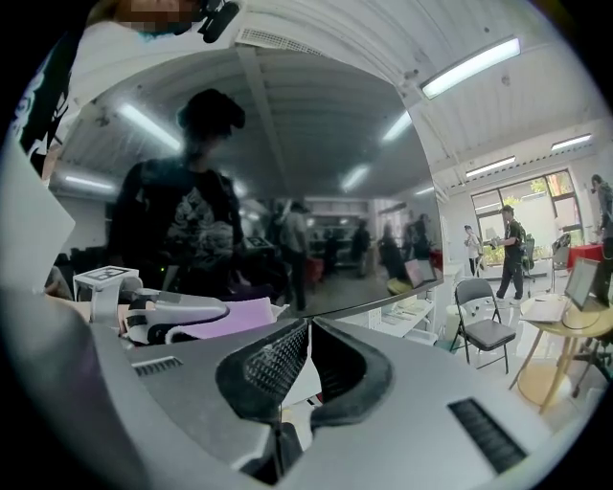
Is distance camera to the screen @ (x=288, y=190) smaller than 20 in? Yes
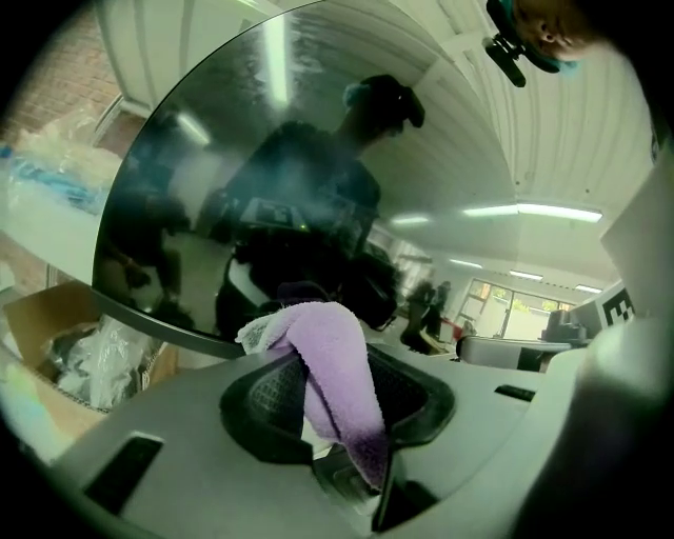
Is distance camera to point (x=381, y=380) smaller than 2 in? No
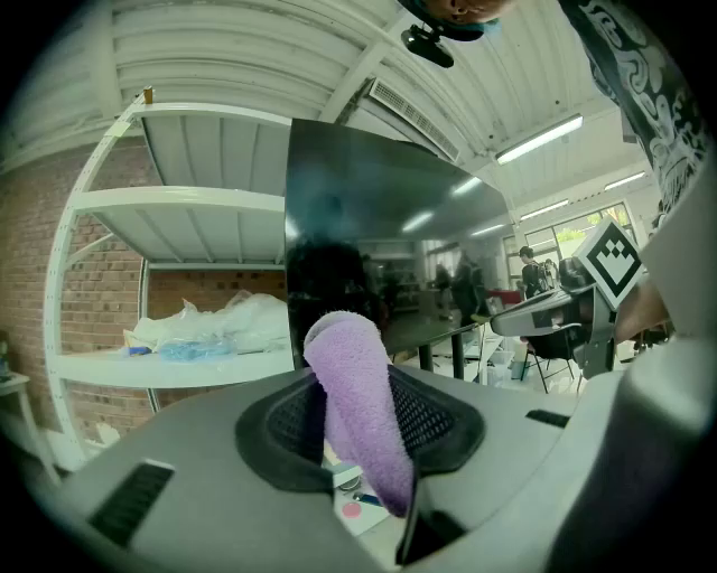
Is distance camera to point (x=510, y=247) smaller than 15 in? No
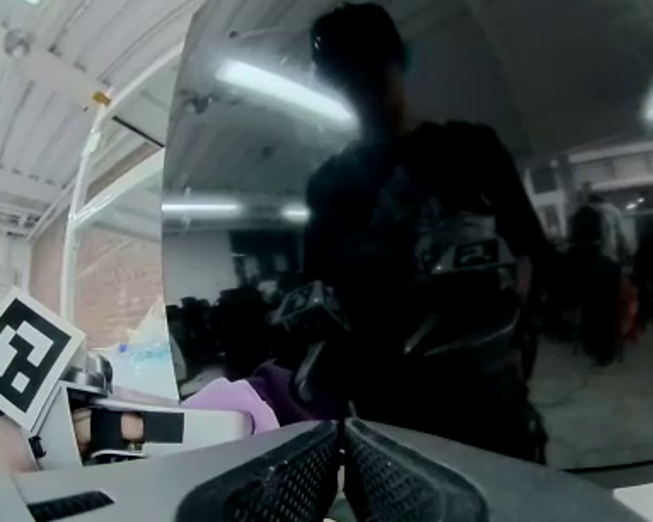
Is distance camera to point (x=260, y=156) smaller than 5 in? No
